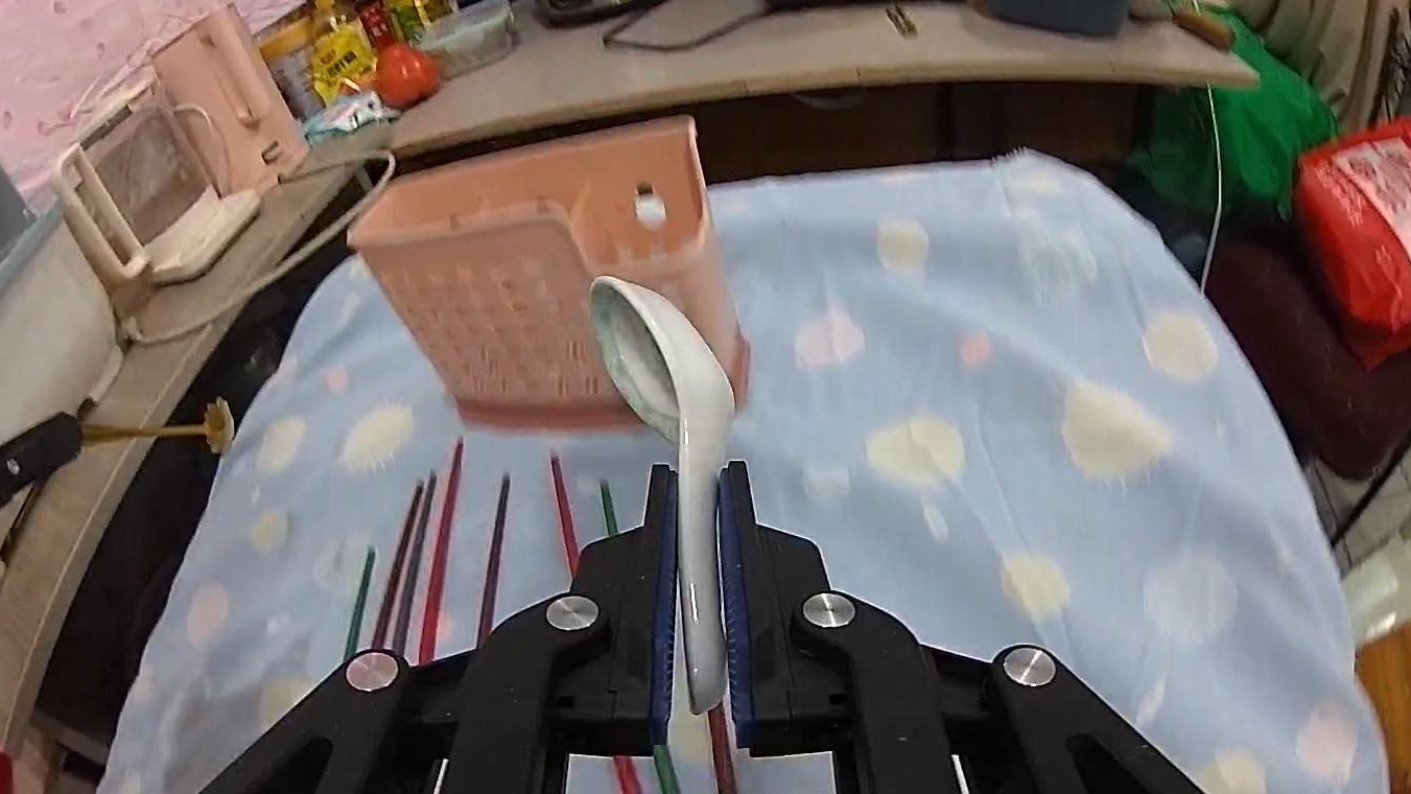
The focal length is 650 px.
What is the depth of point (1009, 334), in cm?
33.1
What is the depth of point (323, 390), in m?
0.447
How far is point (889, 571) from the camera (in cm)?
26.3
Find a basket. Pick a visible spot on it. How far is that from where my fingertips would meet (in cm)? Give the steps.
Where the fingertips would meet: at (705, 506), depth: about 12.9 cm
Basket: at (530, 295), depth: about 30.5 cm
Ahead = object depth - fingertip depth = 30.5 - 12.9 = 17.6 cm
Right of the fingertips: about -8.3 cm
Down from the fingertips: about -5.2 cm
Straight-line distance = sqrt(ahead^2 + right^2 + down^2) = sqrt(17.6^2 + (-8.3)^2 + (-5.2)^2) = 20.1 cm
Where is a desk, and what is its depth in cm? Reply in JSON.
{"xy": [1062, 462], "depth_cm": 27.6}
